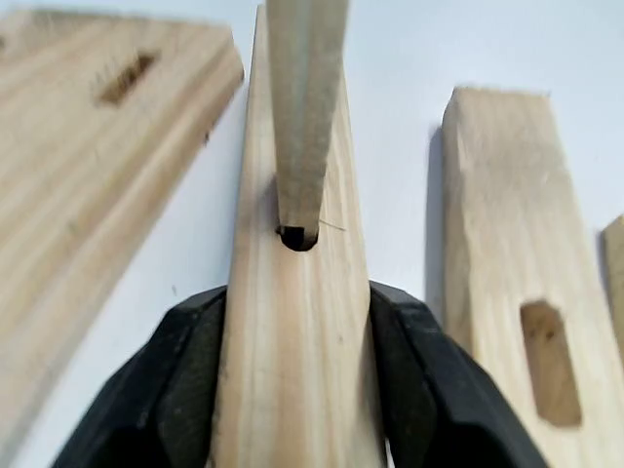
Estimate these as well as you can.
Point [418, 142] appears at a camera distance of 0.149 meters.
From the lens, point [284, 377] is about 0.073 meters away.
distance from point [418, 142] to point [214, 99] is roughly 0.107 meters
The distance of point [325, 429] from point [294, 270] is about 0.040 meters.
Point [229, 423] sits 0.067 meters from the camera.
The camera's distance to point [294, 270] comes out to 0.084 meters.
Between point [214, 99] and point [325, 429], the object deeper in the scene is point [214, 99].
Seen from the camera, point [571, 301] lies at a depth of 0.094 meters.
